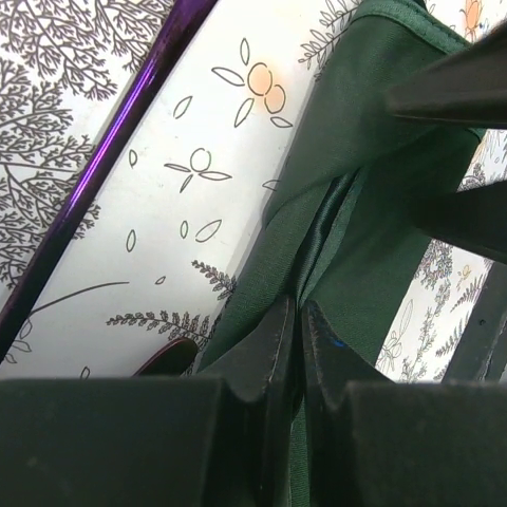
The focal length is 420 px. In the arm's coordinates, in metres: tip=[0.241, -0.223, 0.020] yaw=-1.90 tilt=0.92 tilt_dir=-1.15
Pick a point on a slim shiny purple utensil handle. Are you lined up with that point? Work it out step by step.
Slim shiny purple utensil handle: pixel (142, 92)
Where the gripper would land if lowered vertically: (297, 307)
Gap right in the picture ≈ -0.047 m
Gap up in the picture ≈ 0.070 m
Picture right, in the arm's axes = (cos(yaw), sin(yaw)) = (cos(-1.90), sin(-1.90)) = (-0.323, -0.946)
Picture up, in the arm's axes = (-sin(yaw), cos(yaw)) = (0.946, -0.323)
Move = gap right * picture right + gap up * picture up = -0.047 * (-0.323, -0.946) + 0.070 * (0.946, -0.323) = (0.081, 0.022) m
Goal = tip + move = (0.241, -0.223) + (0.081, 0.022) = (0.322, -0.201) m
Distance to move = sqrt(0.081^2 + 0.022^2) = 0.084 m
Lined up (within 0.02 m)? 0.084 >= 0.02, so no
